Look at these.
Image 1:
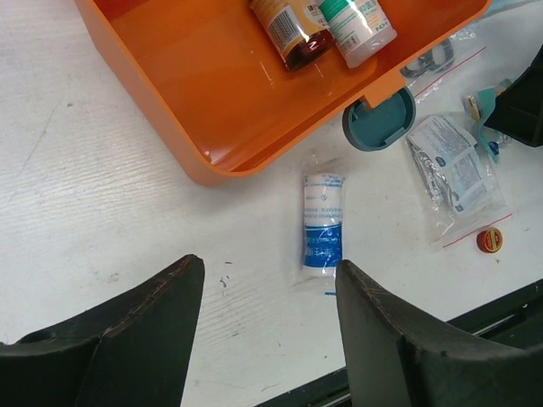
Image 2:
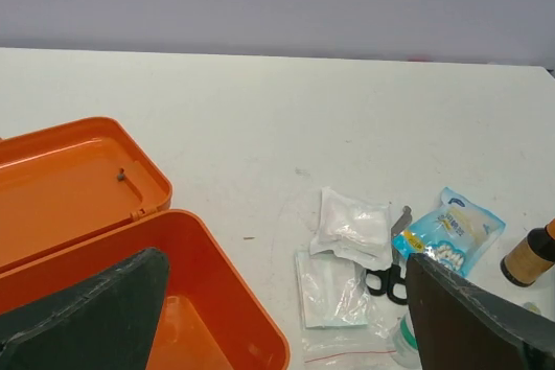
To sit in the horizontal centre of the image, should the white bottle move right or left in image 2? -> left
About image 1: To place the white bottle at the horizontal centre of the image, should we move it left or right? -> left
